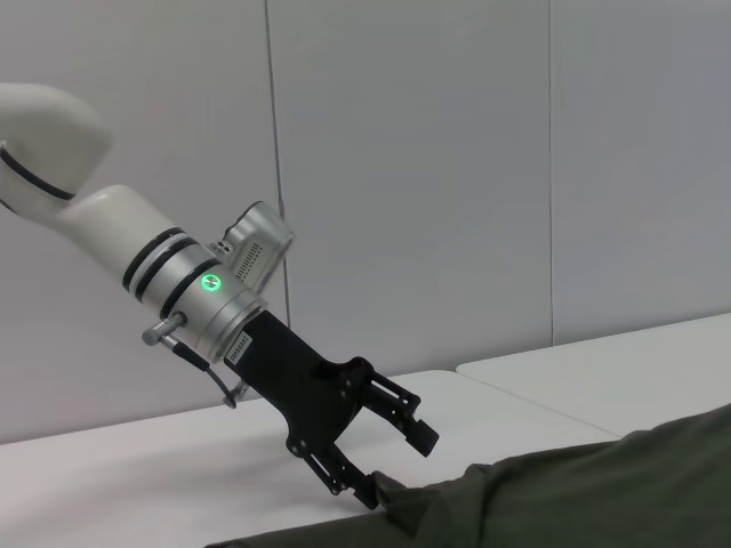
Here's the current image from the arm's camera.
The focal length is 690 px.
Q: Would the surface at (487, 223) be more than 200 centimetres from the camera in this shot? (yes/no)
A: No.
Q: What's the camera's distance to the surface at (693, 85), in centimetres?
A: It's 106.5 centimetres away.
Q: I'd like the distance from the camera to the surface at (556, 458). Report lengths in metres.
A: Roughly 0.570 metres from the viewpoint.
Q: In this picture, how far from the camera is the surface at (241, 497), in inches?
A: About 21.9 inches from the camera.
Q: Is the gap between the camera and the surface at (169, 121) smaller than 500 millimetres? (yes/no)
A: No.
